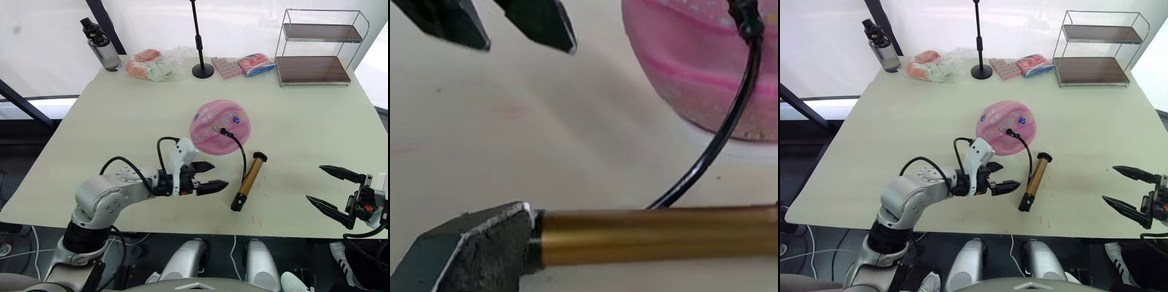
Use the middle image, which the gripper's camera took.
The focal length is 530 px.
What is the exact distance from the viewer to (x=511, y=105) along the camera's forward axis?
0.444 metres

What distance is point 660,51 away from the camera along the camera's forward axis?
0.346m

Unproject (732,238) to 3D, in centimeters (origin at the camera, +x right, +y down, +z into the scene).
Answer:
(7.8, 4.9, 27.0)

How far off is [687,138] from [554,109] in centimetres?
11.2

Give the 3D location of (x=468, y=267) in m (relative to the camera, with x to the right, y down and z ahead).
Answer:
(-0.016, 0.017, 0.075)

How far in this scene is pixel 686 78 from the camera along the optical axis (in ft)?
1.087

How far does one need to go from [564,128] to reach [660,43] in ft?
0.340

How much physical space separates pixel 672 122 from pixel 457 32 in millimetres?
184

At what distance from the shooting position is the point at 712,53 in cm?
33.7

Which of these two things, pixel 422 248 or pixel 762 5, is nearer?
pixel 422 248

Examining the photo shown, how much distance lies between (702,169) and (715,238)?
40 mm

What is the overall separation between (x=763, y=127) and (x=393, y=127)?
279 mm

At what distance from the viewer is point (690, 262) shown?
289mm

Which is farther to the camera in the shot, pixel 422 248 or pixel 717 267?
pixel 717 267

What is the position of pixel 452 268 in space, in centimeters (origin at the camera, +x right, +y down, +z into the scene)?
(-1.7, 1.6, 7.2)

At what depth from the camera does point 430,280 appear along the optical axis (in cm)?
6.8

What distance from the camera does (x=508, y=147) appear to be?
39.7 centimetres

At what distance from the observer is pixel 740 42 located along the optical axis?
0.335m

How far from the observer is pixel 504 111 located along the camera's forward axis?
435mm

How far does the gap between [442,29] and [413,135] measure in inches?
6.35
